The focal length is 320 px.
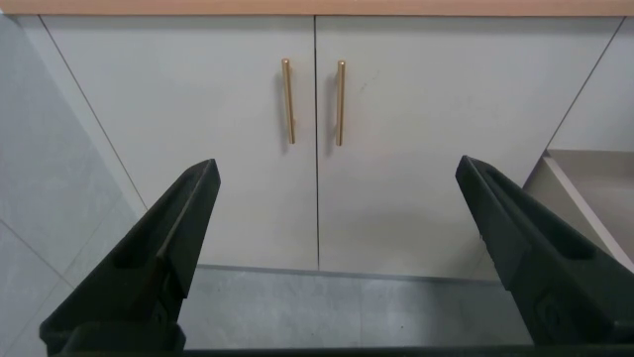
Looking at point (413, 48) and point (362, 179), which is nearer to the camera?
point (413, 48)

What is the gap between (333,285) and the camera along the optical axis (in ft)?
3.119

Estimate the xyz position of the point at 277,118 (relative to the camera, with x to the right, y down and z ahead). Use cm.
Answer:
(-5.9, -10.6, 54.5)

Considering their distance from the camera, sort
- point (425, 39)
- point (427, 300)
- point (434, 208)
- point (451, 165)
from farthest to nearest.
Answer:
1. point (427, 300)
2. point (434, 208)
3. point (451, 165)
4. point (425, 39)

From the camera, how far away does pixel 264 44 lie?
45.9cm

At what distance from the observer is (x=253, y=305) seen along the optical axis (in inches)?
35.77

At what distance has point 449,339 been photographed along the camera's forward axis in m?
0.827

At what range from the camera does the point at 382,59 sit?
1.519 ft

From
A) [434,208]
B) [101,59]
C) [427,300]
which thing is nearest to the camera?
[101,59]

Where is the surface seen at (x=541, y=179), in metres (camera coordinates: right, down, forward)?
(0.422, -0.003, 0.591)

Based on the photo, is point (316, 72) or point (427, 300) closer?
point (316, 72)

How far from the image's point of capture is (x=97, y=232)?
0.647m

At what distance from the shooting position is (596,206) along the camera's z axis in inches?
25.41

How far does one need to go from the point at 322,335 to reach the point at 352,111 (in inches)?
24.08

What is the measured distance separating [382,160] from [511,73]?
0.236 meters

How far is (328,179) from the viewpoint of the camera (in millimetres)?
637

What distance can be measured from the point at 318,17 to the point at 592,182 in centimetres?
59.5

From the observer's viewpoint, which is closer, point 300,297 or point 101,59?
point 101,59

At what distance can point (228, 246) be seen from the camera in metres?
0.819

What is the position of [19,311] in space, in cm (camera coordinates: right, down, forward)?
(-45.2, 20.1, 49.8)

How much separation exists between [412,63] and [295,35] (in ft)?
0.563

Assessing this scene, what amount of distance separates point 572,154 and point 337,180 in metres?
0.418

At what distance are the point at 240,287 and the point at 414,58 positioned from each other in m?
0.778
